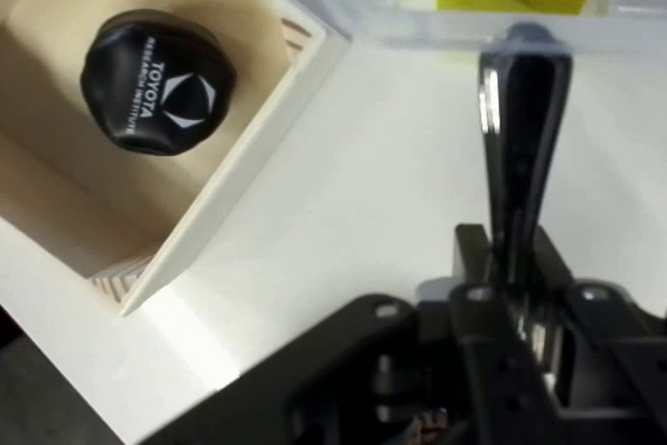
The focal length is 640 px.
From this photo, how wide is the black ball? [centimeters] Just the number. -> 5.3
